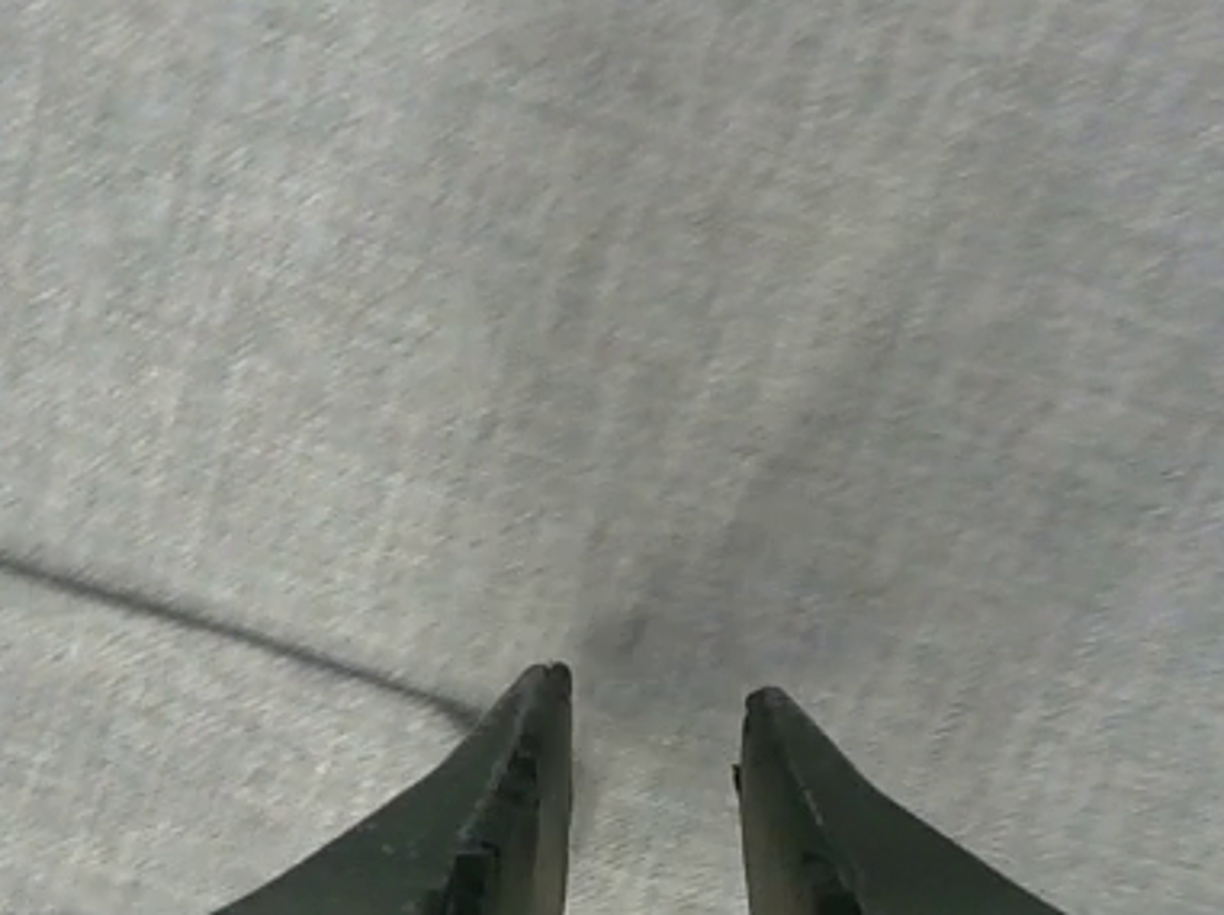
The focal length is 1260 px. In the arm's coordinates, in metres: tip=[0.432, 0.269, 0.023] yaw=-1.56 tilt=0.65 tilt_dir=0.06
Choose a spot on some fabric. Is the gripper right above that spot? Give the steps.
Fabric: at (1007, 258)
Where the gripper would land: (648, 679)
Offset right in the image ~ 0.042 m
Offset up in the image ~ 0.052 m
Image right, in the arm's axes = (cos(yaw), sin(yaw)) = (cos(-1.56), sin(-1.56)) = (0.011, -1.000)
Image up, in the arm's axes = (-sin(yaw), cos(yaw)) = (1.000, 0.011)
Move = offset right * image right + offset up * image up = 0.042 * (0.011, -1.000) + 0.052 * (1.000, 0.011) = (0.052, -0.041) m
Goal = tip + move = (0.432, 0.269) + (0.052, -0.041) = (0.484, 0.228) m
Distance to move = sqrt(0.052**2 + (-0.041)**2) = 0.066 m
Lined up (within 0.02 m)? 0.066 >= 0.02, so no
